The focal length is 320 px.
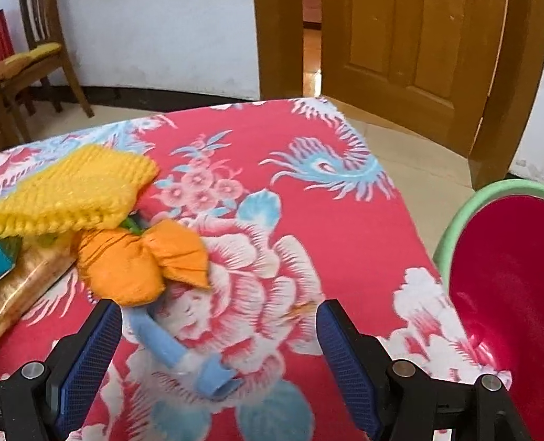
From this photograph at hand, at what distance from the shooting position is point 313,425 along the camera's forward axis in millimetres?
118

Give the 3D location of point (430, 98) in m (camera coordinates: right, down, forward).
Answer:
(0.679, -0.494, 1.171)

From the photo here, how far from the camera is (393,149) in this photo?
1224 mm

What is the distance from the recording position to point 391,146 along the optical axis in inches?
48.86

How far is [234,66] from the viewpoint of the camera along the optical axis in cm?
114.1

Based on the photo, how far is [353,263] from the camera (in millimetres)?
179

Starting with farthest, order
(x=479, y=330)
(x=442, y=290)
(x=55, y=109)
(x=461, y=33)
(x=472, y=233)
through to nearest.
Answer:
(x=55, y=109) → (x=461, y=33) → (x=479, y=330) → (x=472, y=233) → (x=442, y=290)

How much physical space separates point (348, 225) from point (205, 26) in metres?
1.16

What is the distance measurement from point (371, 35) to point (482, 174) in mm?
717

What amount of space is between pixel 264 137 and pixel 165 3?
1.15 m

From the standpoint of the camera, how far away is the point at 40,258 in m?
0.15

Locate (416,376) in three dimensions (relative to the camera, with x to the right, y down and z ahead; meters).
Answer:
(0.040, 0.041, 0.074)

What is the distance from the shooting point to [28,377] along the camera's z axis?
2.31 inches

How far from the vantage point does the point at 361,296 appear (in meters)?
0.16

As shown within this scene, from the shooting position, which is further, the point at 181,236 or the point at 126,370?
the point at 181,236

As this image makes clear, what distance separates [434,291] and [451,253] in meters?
0.07

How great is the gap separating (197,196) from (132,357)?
0.381 ft

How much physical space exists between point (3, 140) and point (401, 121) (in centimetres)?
143.0

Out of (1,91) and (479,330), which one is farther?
(1,91)

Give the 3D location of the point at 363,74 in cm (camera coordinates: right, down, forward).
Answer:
(42.9, -64.6, 131.4)

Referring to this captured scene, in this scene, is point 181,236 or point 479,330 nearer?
point 181,236

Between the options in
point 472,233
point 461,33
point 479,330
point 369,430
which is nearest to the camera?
point 369,430

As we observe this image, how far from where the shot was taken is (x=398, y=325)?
0.497 ft
